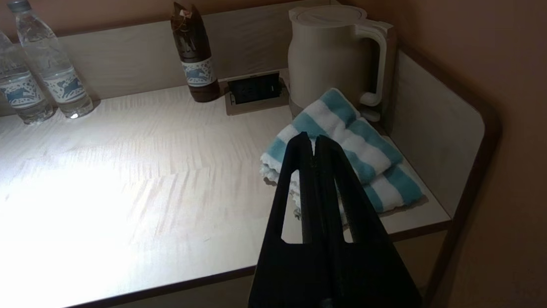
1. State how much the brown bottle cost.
The photo can't show what the brown bottle cost, so I can't tell.
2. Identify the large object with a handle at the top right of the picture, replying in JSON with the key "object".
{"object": "electric kettle"}
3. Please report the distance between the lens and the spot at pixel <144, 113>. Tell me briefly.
70.3 cm from the camera.
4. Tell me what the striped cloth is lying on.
The striped cloth is lying on the light-coloured counter.
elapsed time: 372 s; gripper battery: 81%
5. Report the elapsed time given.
The elapsed time is 372 s.
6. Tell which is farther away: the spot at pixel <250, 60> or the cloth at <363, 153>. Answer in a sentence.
I'd go with the spot at pixel <250, 60>.
